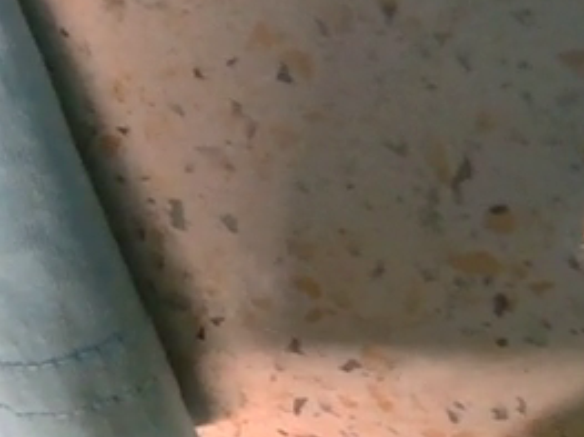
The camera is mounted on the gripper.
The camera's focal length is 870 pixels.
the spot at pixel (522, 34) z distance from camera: 74mm.
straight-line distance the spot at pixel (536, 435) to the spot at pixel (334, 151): 37mm.
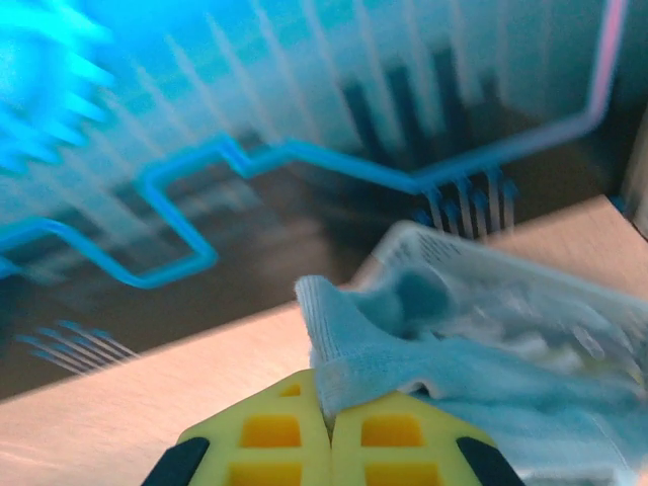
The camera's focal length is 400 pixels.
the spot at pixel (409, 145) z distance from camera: 423mm.
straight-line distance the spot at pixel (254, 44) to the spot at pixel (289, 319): 379mm.
